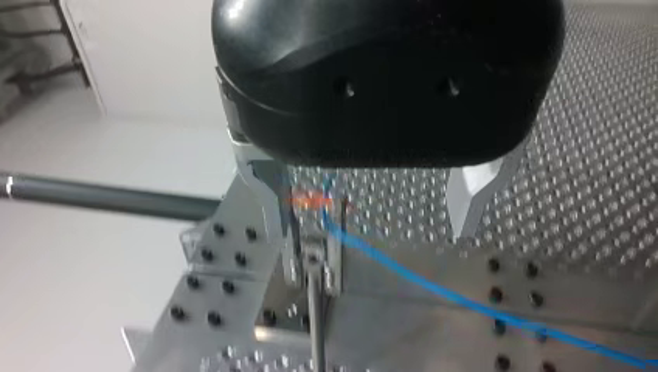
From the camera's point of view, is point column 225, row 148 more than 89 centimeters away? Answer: Yes.
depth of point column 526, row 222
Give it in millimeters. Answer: I'd estimate 438 millimeters.
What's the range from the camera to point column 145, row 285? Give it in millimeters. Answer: 1294 millimeters.
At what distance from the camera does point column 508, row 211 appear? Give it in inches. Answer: 17.7 inches, roughly.
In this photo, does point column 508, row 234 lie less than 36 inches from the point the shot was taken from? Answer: Yes.
